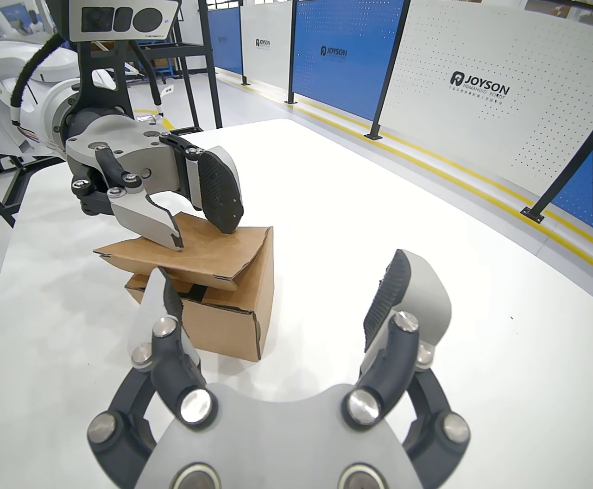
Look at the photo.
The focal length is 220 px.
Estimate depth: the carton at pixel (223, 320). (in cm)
The depth is 14.9 centimetres.
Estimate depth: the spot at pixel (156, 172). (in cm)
The depth is 17.9 centimetres.
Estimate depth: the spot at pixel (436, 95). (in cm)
The depth is 165.2 centimetres.
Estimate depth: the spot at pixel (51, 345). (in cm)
The depth is 18.9 centimetres.
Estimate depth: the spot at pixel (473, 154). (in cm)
The depth is 164.1 centimetres.
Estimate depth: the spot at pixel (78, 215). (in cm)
The depth is 31.4 centimetres.
